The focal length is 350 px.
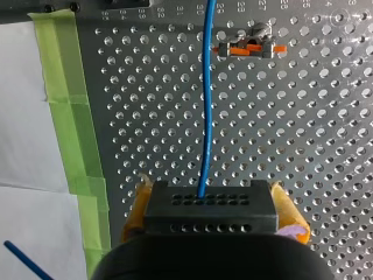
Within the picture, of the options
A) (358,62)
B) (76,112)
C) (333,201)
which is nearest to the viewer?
(358,62)

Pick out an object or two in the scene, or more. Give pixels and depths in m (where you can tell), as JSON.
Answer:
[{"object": "black connector", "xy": [210, 202]}, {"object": "orange-levered clip", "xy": [246, 48], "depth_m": 0.196}, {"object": "blue cable", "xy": [206, 99]}]

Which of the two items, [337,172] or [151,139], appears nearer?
[337,172]

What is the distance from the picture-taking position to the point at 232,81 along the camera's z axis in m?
0.361

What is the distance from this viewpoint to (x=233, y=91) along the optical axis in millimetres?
364

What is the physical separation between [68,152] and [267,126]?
242mm

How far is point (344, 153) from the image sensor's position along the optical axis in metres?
0.358

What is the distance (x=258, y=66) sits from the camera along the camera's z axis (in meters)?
0.351

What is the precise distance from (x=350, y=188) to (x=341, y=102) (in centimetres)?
9.6

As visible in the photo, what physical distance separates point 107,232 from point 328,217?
276 mm

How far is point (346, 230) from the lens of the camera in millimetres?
386

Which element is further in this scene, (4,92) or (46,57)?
(4,92)

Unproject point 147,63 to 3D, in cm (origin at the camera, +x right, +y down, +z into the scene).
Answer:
(-4.1, -8.1, 37.7)

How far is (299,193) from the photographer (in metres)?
0.384

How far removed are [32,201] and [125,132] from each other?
0.175 m

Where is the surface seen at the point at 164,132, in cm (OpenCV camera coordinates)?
(-2.4, -0.9, 39.8)

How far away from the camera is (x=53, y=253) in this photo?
50.7 cm

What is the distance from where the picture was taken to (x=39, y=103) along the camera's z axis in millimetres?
425
